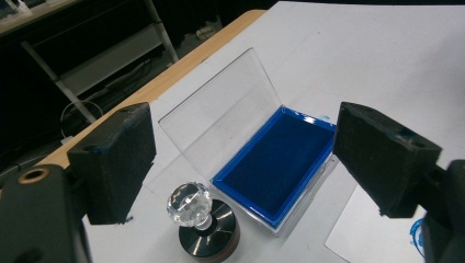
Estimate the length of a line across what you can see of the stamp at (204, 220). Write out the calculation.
Physical span ~ 5.0 cm
Edges: (181, 243), (223, 202)
Apparent span = sqrt((223 - 181)**2 + (243 - 202)**2) = 59 px
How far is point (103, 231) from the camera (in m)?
0.256
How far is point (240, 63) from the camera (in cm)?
26.3
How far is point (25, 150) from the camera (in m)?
1.422
